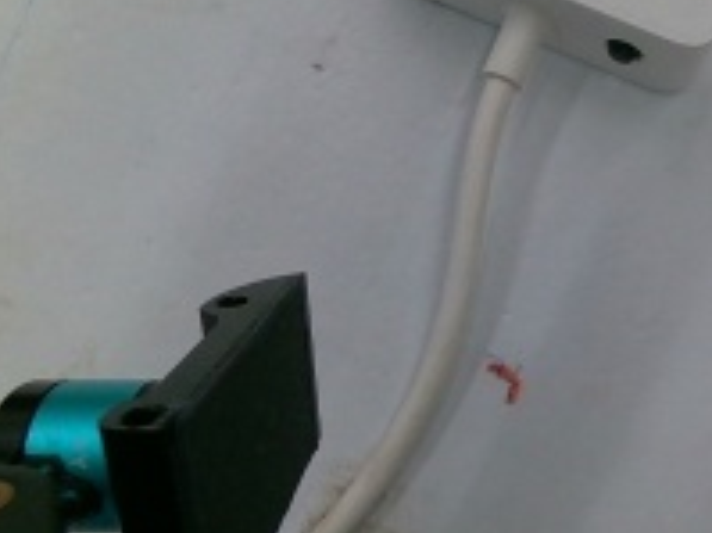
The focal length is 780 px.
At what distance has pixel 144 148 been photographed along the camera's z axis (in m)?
0.214

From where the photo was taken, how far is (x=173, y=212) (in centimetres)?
21.1

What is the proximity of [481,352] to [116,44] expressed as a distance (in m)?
0.123

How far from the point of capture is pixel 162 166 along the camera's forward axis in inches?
8.38

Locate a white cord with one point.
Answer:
(441, 388)

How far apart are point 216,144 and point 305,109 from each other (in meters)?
0.025

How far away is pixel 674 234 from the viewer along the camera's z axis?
7.30 inches

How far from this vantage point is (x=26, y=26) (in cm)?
22.4

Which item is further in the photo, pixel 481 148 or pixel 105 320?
pixel 105 320

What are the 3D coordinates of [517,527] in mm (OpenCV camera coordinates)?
(39, 64, 185)

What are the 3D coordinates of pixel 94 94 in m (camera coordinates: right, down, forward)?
(-0.065, -0.043, 0.219)

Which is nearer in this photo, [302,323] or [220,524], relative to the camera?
[220,524]

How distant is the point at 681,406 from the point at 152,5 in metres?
0.170

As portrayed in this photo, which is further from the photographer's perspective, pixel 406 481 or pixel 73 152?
pixel 73 152

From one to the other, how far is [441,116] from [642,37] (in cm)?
5.4

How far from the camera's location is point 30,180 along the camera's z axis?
219 millimetres

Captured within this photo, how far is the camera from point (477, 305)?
19.3 cm

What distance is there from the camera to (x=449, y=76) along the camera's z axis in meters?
0.201
